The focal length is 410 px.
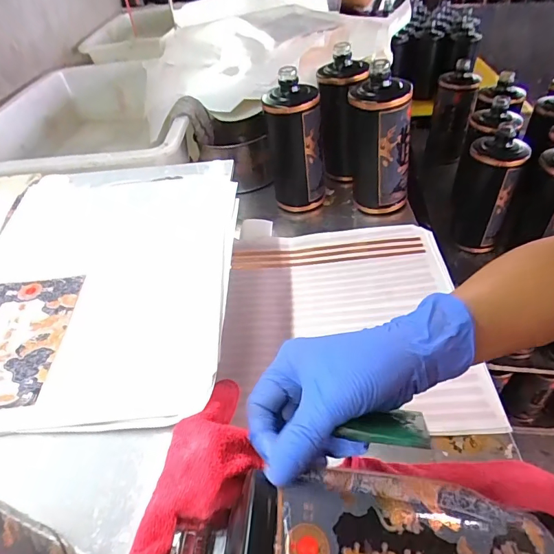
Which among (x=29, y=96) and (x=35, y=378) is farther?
(x=29, y=96)

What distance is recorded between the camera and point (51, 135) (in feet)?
2.803

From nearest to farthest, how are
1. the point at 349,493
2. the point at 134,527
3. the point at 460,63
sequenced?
the point at 349,493 → the point at 134,527 → the point at 460,63

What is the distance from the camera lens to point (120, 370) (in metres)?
0.298

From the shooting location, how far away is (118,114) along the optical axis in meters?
0.963

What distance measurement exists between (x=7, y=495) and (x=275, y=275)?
1.165 feet

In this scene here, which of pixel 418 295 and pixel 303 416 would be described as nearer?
pixel 303 416

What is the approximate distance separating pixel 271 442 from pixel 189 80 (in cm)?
74.4

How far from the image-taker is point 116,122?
0.988 meters

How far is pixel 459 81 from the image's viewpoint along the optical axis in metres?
0.821

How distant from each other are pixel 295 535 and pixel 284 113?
485 mm

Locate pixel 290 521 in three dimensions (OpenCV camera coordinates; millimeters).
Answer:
(6, 110, 187)

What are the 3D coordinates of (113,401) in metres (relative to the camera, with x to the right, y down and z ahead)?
(-0.111, 0.084, 0.281)

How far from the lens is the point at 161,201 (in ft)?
1.494

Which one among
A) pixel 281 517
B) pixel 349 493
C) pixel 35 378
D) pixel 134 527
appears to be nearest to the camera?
pixel 281 517

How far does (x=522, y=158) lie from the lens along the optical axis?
0.575 meters

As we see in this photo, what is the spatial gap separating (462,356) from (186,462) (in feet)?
0.579

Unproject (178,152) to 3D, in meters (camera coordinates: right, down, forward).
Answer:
(-0.136, -0.171, 0.570)

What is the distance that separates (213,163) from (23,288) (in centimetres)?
25.6

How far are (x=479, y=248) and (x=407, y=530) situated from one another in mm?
566

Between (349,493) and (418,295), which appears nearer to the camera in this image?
(349,493)

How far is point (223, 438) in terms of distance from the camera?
0.791 feet

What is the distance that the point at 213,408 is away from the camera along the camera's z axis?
273 mm
